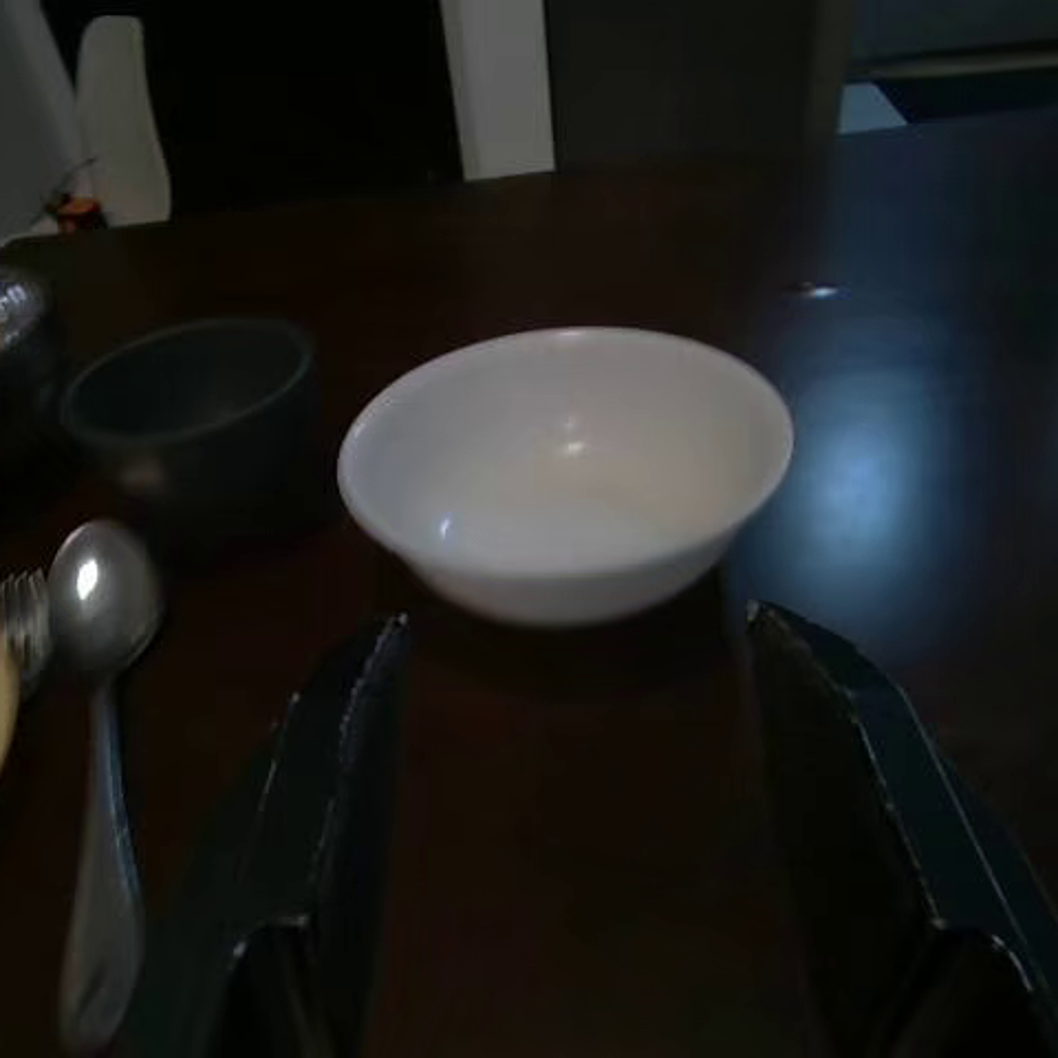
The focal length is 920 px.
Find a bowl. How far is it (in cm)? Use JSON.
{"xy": [554, 474], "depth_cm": 36.5}
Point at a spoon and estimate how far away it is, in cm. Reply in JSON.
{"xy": [104, 589], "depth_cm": 31.9}
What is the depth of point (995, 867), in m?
0.07
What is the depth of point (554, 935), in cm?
23.1
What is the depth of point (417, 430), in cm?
34.6
